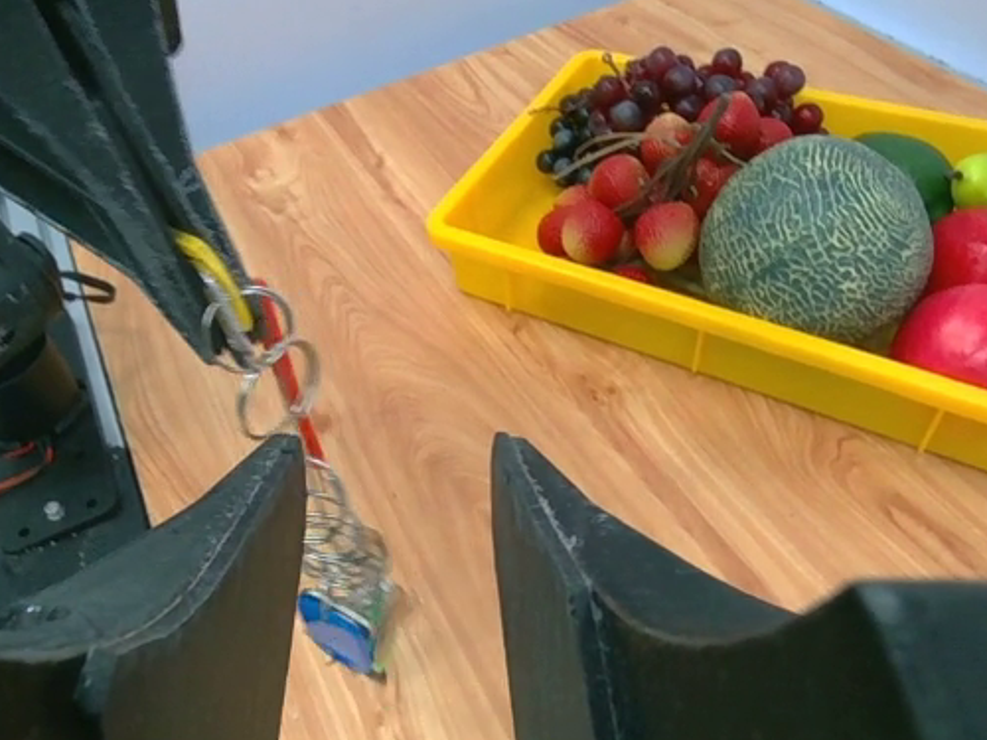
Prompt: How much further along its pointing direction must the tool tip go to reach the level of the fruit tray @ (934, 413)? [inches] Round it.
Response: around 7 in

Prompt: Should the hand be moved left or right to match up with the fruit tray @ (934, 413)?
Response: right

